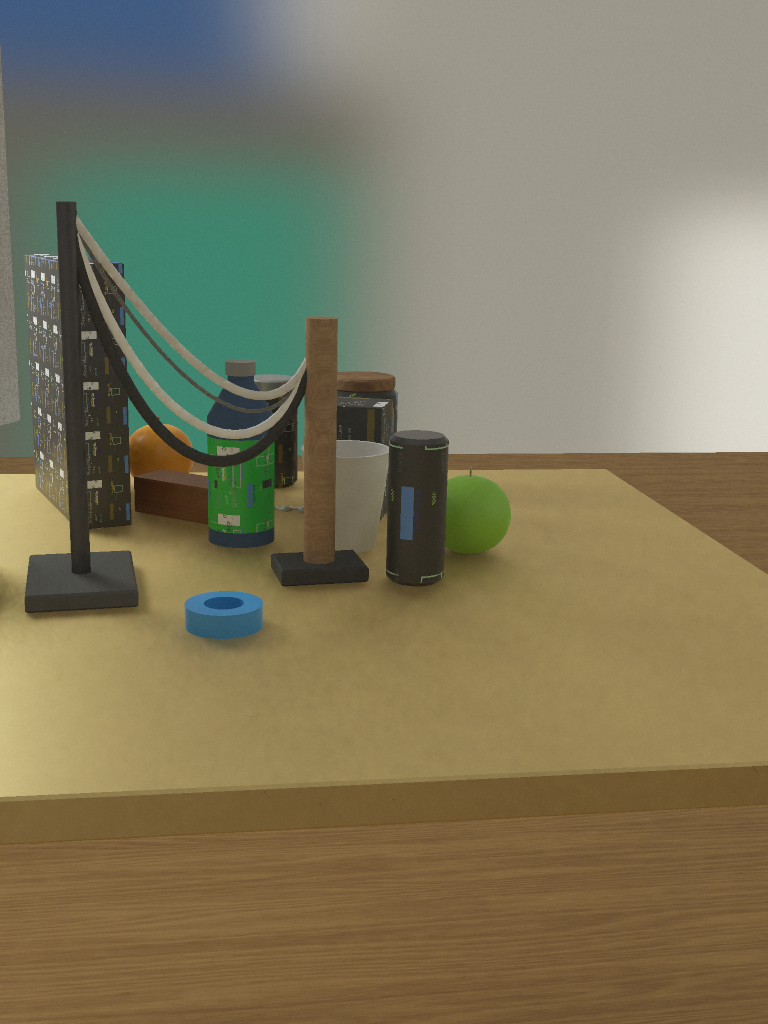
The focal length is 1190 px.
sensor-to-can at column 416, row 507 distance (cm):
104.4
depth at the spot at pixel column 233, row 915 (cm):
200.4
distance camera to the bottle at column 246, row 482 (cm):
115.8
depth reading for the block at column 172, row 495 (cm):
127.3
